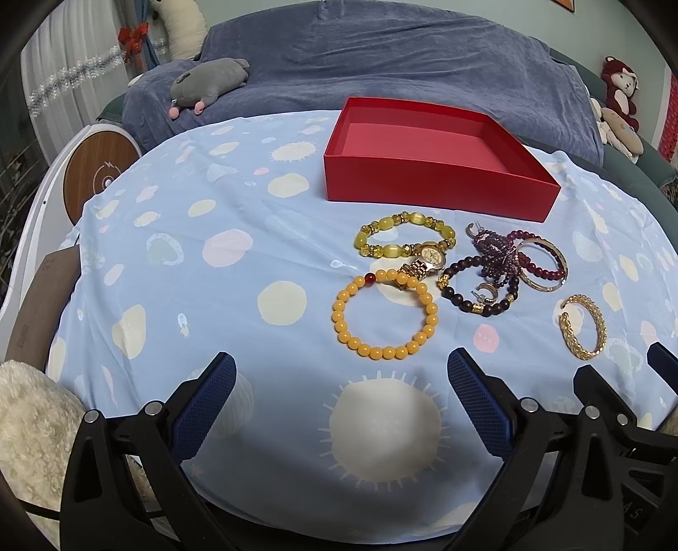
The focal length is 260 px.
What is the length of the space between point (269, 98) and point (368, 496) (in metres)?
1.063

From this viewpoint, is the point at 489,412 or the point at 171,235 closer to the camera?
the point at 489,412

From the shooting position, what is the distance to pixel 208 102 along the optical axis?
79.6 cm

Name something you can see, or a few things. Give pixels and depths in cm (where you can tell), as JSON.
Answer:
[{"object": "yellow-green bracelet", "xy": [403, 240]}, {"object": "worktop", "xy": [178, 263], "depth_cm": 19.9}, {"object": "gold watch", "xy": [428, 261], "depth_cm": 17.7}, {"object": "empty red box", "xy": [437, 187], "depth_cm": 21.3}, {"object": "orange bead bracelet", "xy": [386, 316]}]

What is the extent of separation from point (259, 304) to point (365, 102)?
36.2cm

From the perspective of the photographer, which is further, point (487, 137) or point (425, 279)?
point (487, 137)

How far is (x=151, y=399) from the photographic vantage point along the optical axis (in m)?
0.124

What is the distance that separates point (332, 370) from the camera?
0.465 feet

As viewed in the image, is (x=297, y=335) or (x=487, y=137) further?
(x=487, y=137)

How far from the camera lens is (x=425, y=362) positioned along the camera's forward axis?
0.141m

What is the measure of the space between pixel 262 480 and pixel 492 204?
0.282 m

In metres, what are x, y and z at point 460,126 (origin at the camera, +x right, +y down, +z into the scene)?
(0.205, -0.253, 0.354)

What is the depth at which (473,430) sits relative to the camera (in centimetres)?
11.2

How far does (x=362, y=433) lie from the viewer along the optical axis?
0.118 meters

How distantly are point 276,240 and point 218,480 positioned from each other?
181 millimetres

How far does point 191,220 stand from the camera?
23.9 cm

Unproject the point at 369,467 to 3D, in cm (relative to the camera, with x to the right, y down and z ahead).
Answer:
(1.5, 9.7, 10.5)

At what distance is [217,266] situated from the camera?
195 millimetres
